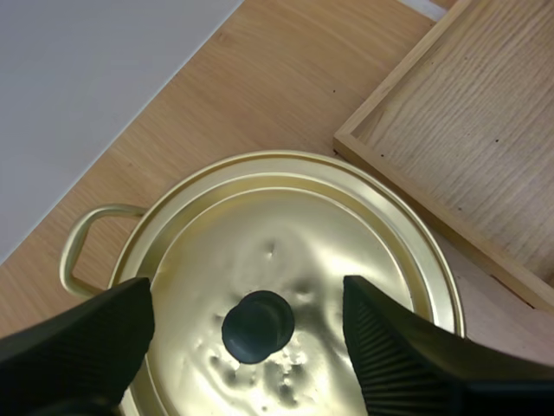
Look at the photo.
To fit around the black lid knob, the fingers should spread 3.3 centimeters.
